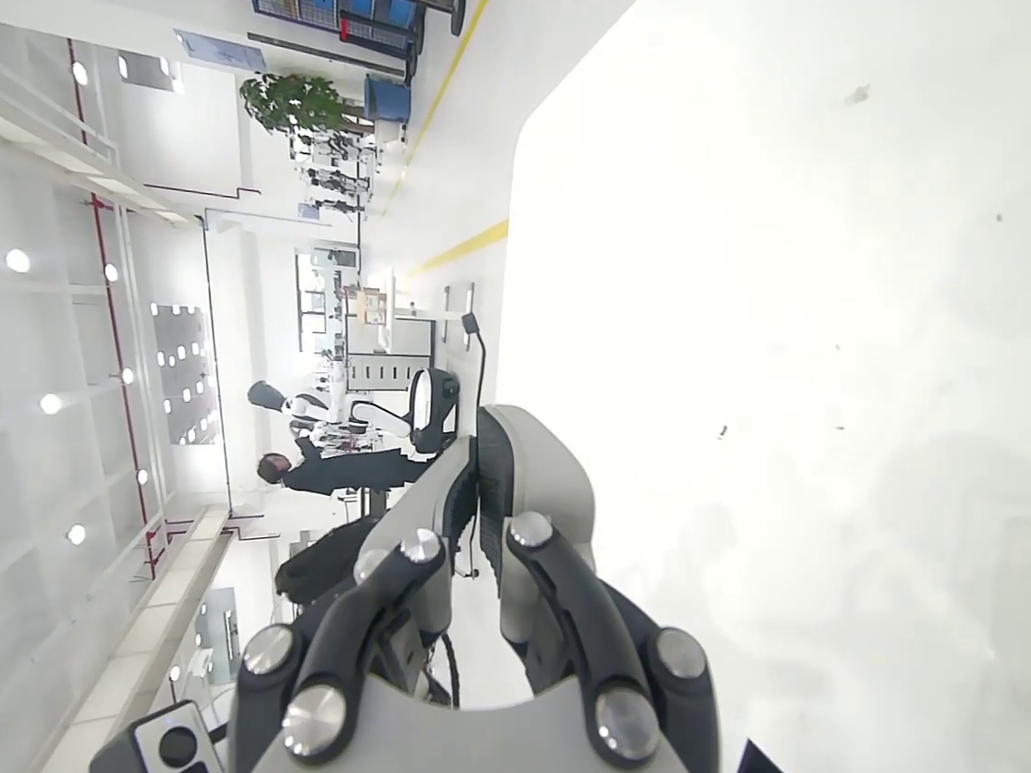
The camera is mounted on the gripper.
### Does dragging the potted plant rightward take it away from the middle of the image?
No

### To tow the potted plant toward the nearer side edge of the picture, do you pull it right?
No

